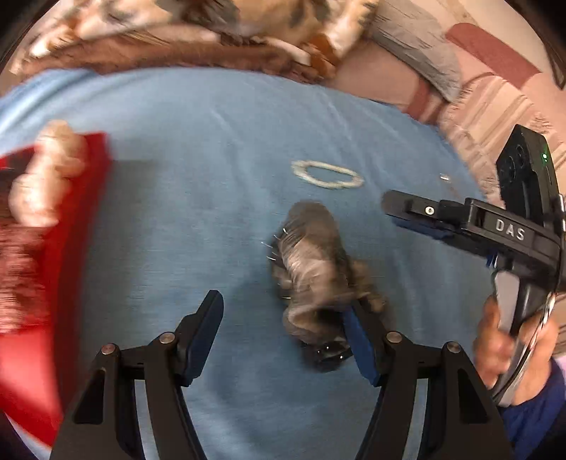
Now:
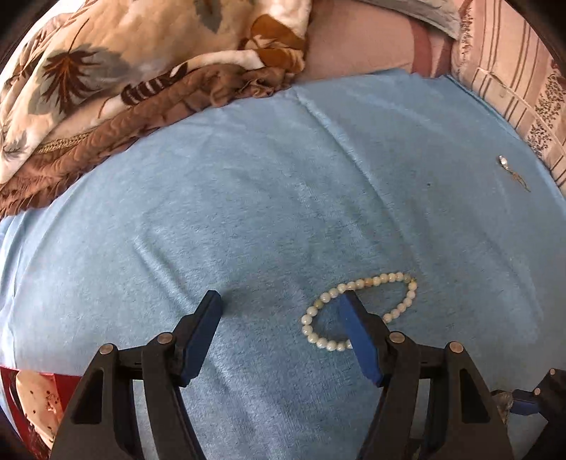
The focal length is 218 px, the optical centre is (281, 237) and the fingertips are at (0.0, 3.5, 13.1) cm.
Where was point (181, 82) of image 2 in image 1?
[257, 48]
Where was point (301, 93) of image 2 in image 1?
[323, 91]
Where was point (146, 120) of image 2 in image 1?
[220, 57]
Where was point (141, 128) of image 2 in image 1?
[214, 61]
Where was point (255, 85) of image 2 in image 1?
[296, 73]
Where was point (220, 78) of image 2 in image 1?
[279, 58]
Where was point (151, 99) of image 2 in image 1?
[234, 47]
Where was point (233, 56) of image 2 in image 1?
[293, 50]
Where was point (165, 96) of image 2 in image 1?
[242, 50]
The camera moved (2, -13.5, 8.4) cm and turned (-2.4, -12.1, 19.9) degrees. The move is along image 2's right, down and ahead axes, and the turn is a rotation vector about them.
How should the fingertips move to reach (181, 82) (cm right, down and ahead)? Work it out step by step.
Same point in image 1: (257, 48)
Lens distortion: too large to triangulate
Estimated depth ≈ 18.9 cm
Right of the camera ≈ -11.8 cm
Down from the camera ≈ -18.3 cm
Offset = (right, down, depth) − fingertips = (-11.8, -18.3, 18.9) − (0.0, 3.5, 13.1) = (-11.8, -21.8, 5.8) cm
Would the fingertips close on that exact spot? no
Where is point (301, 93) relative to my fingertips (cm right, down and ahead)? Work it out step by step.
Same point in image 1: (323, 91)
Lens distortion: too large to triangulate
Estimated depth ≈ 23.1 cm
Right of the camera ≈ 2.5 cm
Down from the camera ≈ -18.1 cm
Offset = (right, down, depth) − fingertips = (2.5, -18.1, 23.1) − (0.0, 3.5, 13.1) = (2.5, -21.6, 10.0) cm
Would the fingertips close on that exact spot? no
